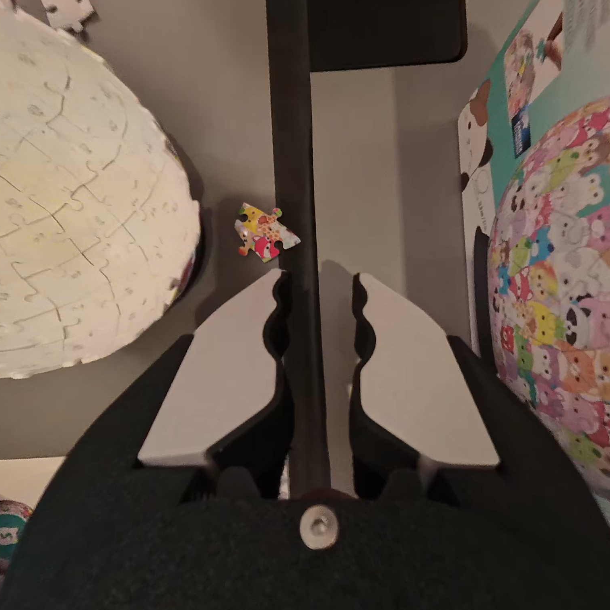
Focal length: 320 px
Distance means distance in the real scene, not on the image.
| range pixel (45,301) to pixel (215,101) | 5.8 in |
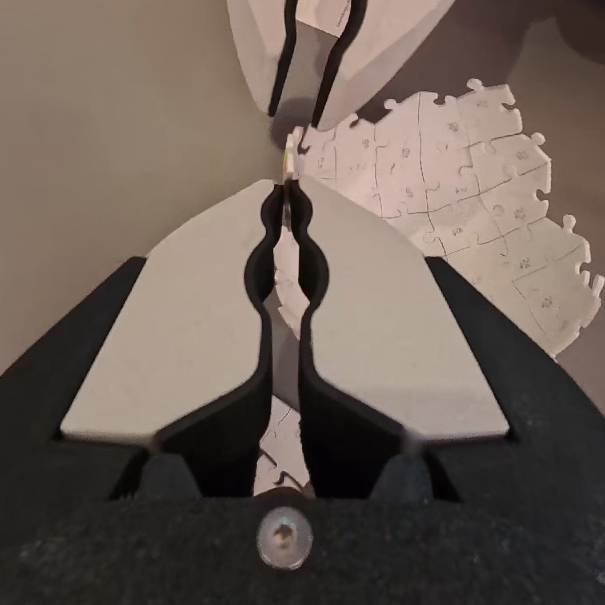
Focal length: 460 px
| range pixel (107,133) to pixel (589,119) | 11.0 in |
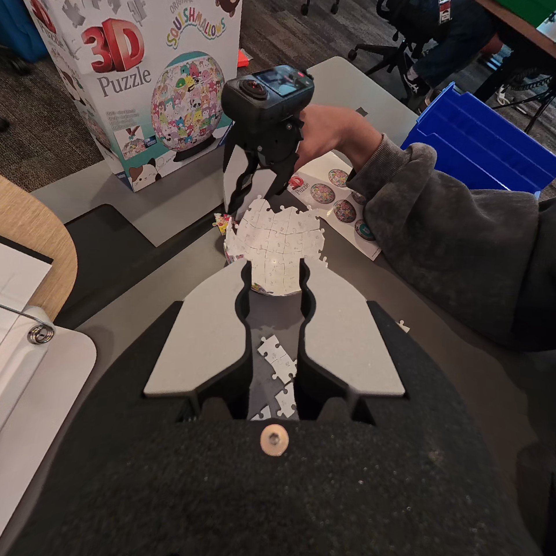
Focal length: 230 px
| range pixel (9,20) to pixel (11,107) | 13.5 in |
